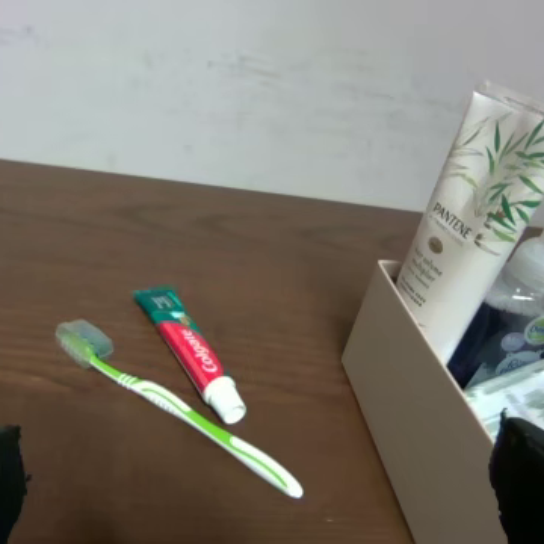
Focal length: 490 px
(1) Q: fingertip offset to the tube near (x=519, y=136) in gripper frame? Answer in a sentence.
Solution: The end effector reaches the tube near (x=519, y=136) with its fingertips after moving 0.133 m right, 0.027 m up and 0.173 m forward.
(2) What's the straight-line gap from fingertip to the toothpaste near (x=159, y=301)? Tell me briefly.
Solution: Distance from the fingertips to the toothpaste near (x=159, y=301): 0.292 m.
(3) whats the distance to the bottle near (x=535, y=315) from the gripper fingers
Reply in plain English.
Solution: Straight-line range from the fingertips to the bottle near (x=535, y=315): 0.270 m.
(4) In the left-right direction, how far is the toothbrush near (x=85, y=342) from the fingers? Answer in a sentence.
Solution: I need to move sideways to line up with the toothbrush near (x=85, y=342), and the move is 0.107 m left.
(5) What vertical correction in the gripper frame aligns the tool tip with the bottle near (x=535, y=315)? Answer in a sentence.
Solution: The gripper's vertical error to the bottle near (x=535, y=315), expressed in its own frame, is 0.082 m down.
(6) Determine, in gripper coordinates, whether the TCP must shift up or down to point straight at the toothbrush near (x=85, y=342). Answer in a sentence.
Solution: In the gripper's frame, the vertical direction toward the toothbrush near (x=85, y=342) is down.
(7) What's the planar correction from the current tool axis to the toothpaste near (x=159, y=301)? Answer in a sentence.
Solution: Aligning the claw with the toothpaste near (x=159, y=301) in the gripper frame takes 0.068 m left and 0.114 m down.
